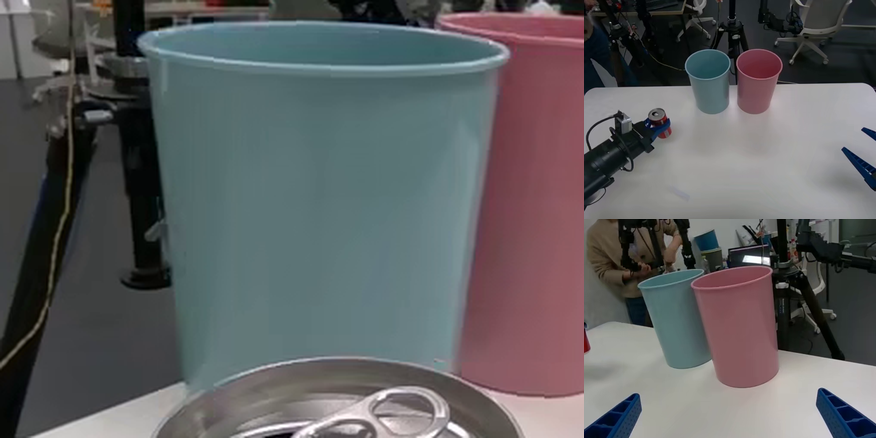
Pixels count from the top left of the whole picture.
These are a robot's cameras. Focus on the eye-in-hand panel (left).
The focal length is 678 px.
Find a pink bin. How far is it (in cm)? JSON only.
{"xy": [580, 195], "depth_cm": 37.8}
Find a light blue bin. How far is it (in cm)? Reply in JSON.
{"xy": [322, 206], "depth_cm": 25.9}
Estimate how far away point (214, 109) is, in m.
0.247
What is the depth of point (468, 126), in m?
0.270
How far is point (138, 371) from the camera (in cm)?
208.9
